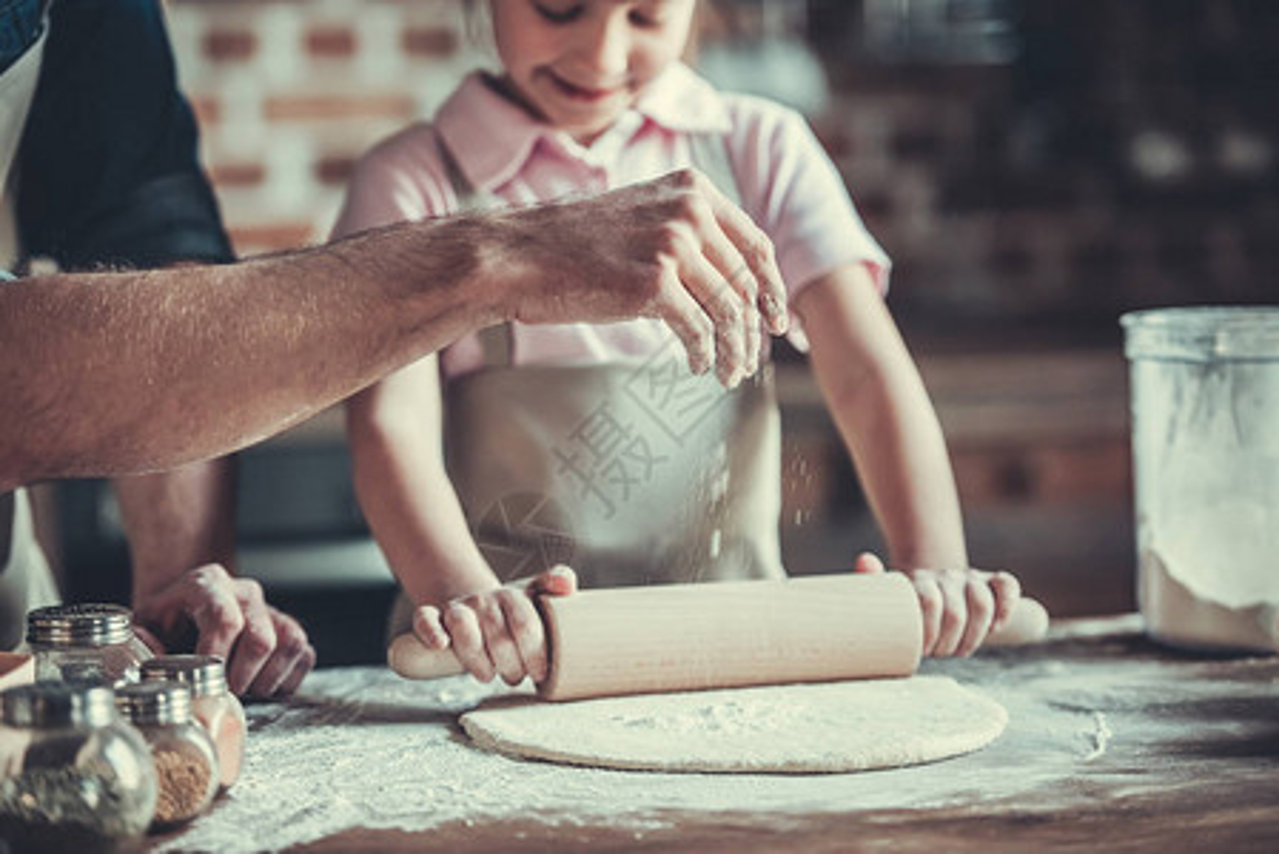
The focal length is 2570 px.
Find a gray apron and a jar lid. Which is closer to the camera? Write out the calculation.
Gray apron: pixel (611, 456), depth ≈ 187.6 cm
Jar lid: pixel (81, 624), depth ≈ 143.6 cm
Compare the depths: 143.6 < 187.6
Answer: jar lid
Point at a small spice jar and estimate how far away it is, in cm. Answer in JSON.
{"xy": [172, 750], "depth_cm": 134.4}
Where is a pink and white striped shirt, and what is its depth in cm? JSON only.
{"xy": [613, 163], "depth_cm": 189.7}
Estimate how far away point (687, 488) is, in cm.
189.5
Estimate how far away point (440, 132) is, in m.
1.891
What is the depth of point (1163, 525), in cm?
177.7
